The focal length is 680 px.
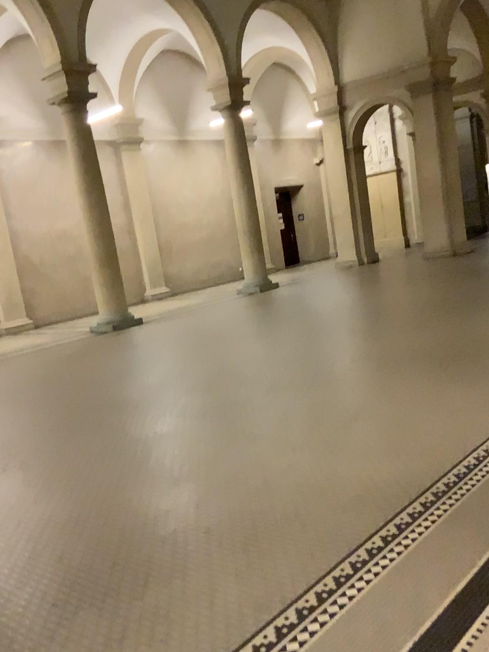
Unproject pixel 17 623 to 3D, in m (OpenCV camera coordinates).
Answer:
(-0.93, 1.22, 2.76)

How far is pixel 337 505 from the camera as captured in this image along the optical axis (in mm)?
3399

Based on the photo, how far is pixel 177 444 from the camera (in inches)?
190

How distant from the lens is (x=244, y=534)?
3237mm

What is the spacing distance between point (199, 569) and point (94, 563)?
0.57 m

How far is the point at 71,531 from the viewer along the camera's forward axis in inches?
143

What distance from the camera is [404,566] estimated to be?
107 inches

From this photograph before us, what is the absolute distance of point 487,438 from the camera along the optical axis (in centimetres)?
392

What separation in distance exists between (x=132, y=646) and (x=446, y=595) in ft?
3.79

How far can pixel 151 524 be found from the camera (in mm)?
3536

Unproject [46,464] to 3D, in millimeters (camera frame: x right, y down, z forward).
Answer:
(-1422, 990, 4865)

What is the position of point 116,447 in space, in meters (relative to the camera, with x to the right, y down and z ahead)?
(-0.94, 0.89, 4.97)

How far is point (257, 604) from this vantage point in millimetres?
2597

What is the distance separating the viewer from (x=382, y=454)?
4.04 meters
